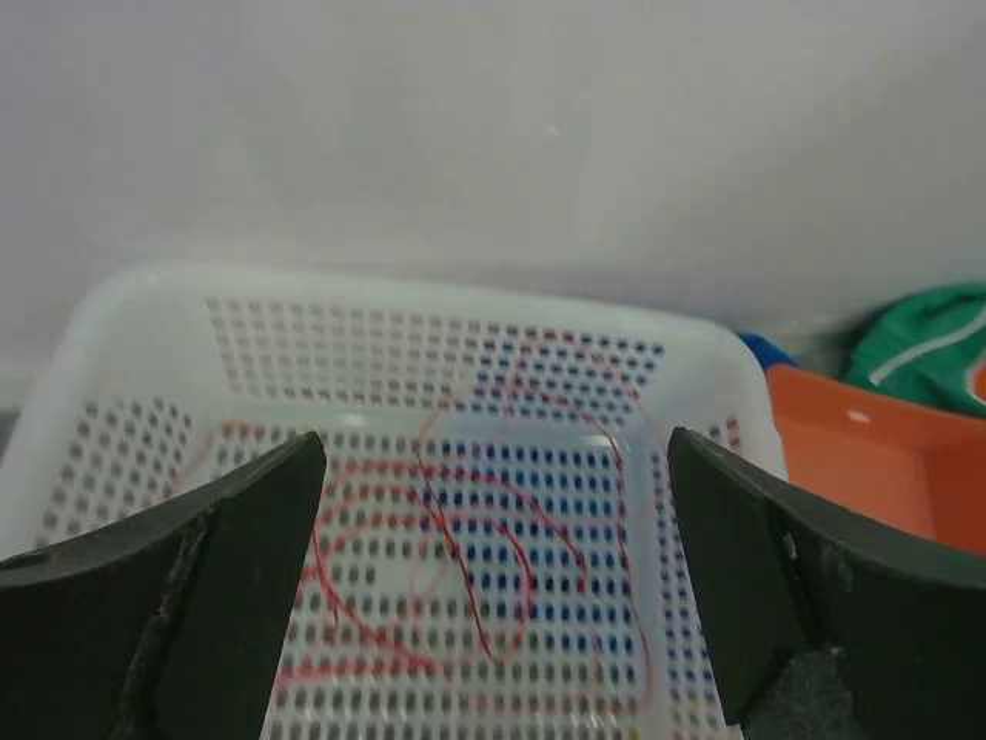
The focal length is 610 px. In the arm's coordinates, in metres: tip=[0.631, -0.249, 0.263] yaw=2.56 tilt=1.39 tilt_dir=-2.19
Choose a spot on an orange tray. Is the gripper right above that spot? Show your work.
Orange tray: at (902, 463)
Spot straight below the gripper: (411, 591)
Offset right in the image: about 0.368 m
Offset up in the image: about 0.105 m
Image right, in the arm's axes = (cos(yaw), sin(yaw)) = (cos(2.56), sin(2.56)) = (-0.836, 0.549)
Image up, in the arm's axes = (-sin(yaw), cos(yaw)) = (-0.549, -0.836)
Move = offset right * image right + offset up * image up = 0.368 * (-0.836, 0.549) + 0.105 * (-0.549, -0.836) = (-0.365, 0.114) m
Goal = tip + move = (0.631, -0.249) + (-0.365, 0.114) = (0.266, -0.135) m
Distance to move = sqrt((-0.365)^2 + 0.114^2) = 0.382 m
Lined up (within 0.02 m)? 0.382 >= 0.02, so no
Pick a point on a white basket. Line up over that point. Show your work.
White basket: at (176, 350)
Spot straight below the gripper: (411, 591)
Offset right in the image: about -0.138 m
Offset up in the image: about 0.110 m
Image right, in the arm's axes = (cos(yaw), sin(yaw)) = (cos(2.56), sin(2.56)) = (-0.836, 0.549)
Image up, in the arm's axes = (-sin(yaw), cos(yaw)) = (-0.549, -0.836)
Move = offset right * image right + offset up * image up = -0.138 * (-0.836, 0.549) + 0.110 * (-0.549, -0.836) = (0.055, -0.168) m
Goal = tip + move = (0.631, -0.249) + (0.055, -0.168) = (0.686, -0.417) m
Distance to move = sqrt(0.055^2 + (-0.168)^2) = 0.177 m
Lined up before moving (within 0.02 m)? 0.177 >= 0.02, so no
